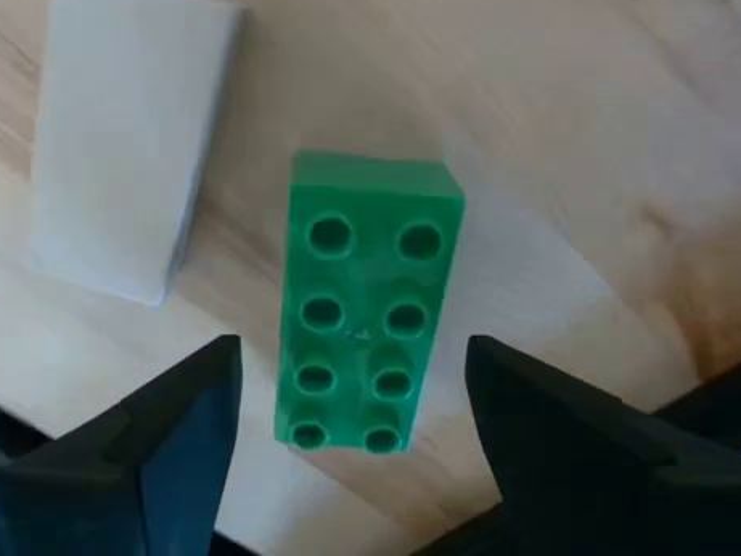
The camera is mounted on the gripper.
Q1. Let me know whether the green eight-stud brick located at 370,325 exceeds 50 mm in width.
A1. no

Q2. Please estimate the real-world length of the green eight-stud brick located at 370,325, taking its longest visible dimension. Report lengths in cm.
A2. 6.2 cm

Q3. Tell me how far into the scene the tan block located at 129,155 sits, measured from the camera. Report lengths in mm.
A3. 93 mm

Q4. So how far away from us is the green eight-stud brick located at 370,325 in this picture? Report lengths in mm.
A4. 100 mm

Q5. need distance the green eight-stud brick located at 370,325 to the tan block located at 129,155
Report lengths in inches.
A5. 2.2 in

